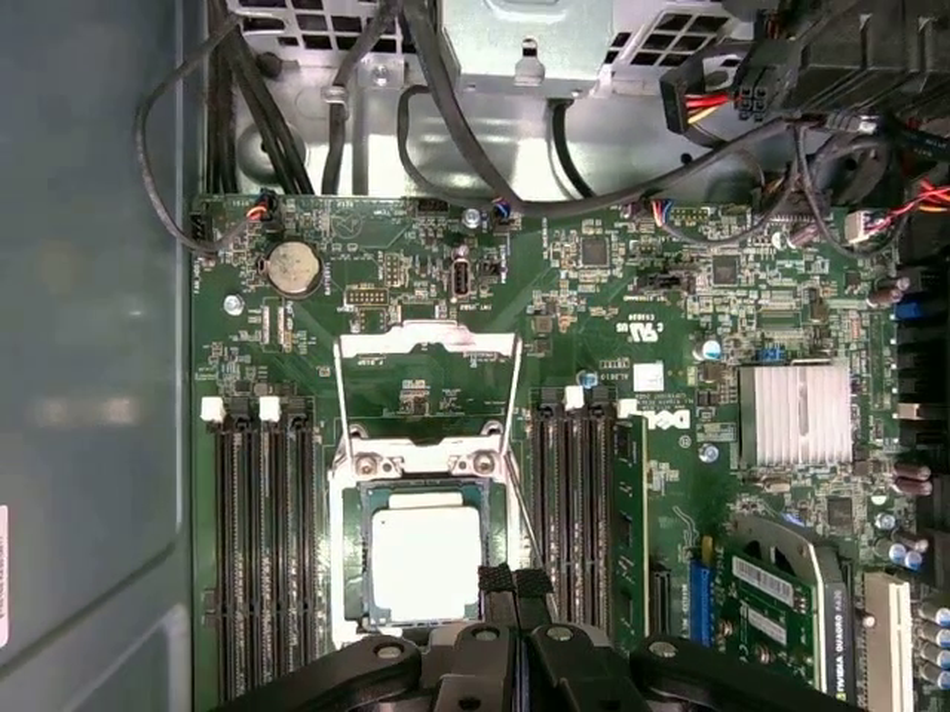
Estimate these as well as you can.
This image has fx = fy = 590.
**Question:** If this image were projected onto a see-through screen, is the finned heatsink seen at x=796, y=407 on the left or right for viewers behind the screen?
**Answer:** Left.

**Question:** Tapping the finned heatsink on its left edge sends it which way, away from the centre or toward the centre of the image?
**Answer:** Away from the centre.

